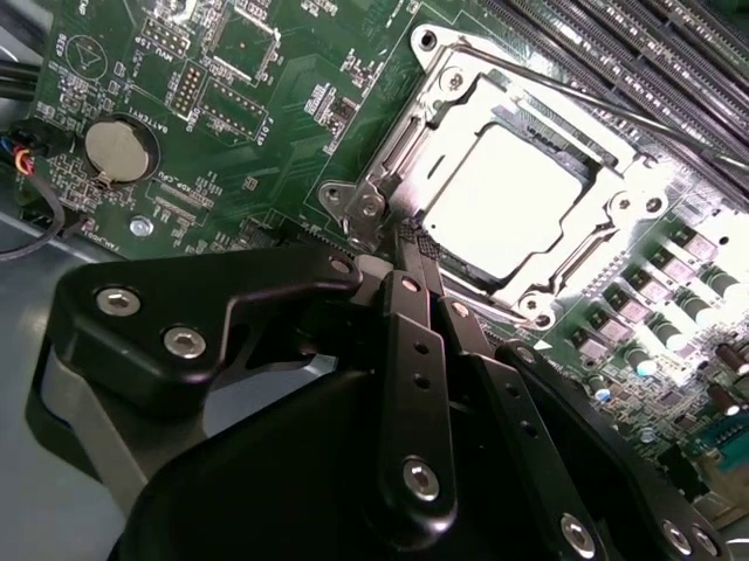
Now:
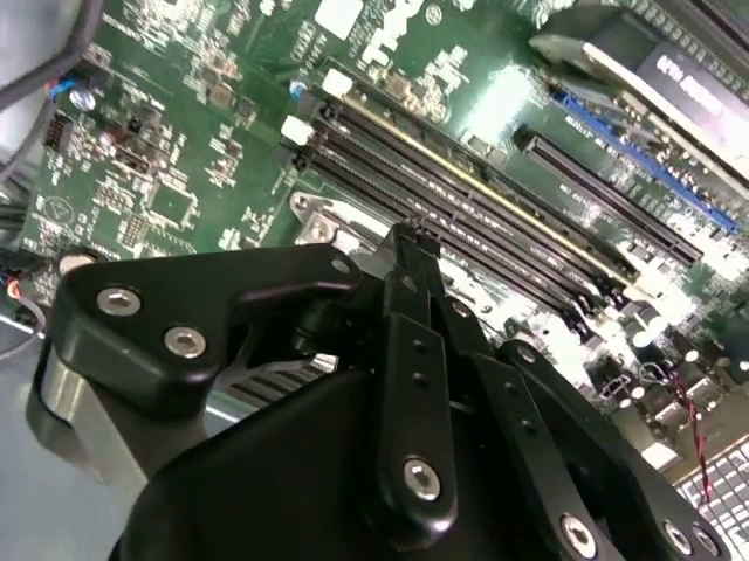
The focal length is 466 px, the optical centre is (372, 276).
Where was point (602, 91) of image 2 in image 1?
out of view
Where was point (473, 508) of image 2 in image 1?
on the gripper
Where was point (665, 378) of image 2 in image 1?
out of view
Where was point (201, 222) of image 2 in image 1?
[284, 73]
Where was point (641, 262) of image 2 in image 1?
out of view
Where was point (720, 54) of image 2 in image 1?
out of view
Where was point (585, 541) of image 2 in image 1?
on the gripper
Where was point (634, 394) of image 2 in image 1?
out of view
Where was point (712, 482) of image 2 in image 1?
out of view
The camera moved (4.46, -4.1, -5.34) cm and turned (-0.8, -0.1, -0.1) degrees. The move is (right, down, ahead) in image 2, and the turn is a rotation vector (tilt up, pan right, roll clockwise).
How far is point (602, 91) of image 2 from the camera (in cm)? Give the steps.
Match in image 1: out of view, so can't triangulate
Depth by eye ≈ 10.9 cm
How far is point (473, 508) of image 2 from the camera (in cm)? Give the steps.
Match in image 1: it moves with the camera, so can't triangulate
Depth by eye ≈ 7.2 cm
